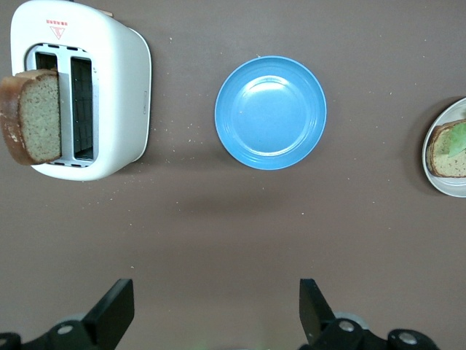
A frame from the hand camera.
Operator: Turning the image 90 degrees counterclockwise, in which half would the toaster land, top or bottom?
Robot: bottom
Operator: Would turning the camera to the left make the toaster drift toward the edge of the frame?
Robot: no
